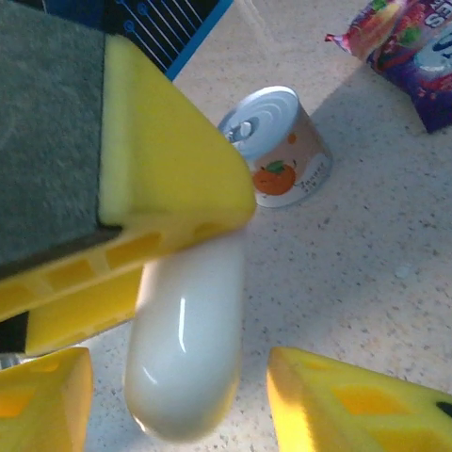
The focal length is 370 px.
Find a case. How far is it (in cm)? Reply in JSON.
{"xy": [186, 348], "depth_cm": 6.9}
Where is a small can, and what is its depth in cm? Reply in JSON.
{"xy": [278, 152], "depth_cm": 25.5}
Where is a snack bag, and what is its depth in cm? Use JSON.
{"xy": [421, 56], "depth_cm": 24.4}
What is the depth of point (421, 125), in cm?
25.3
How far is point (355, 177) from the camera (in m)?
0.268
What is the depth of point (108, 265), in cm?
6.5
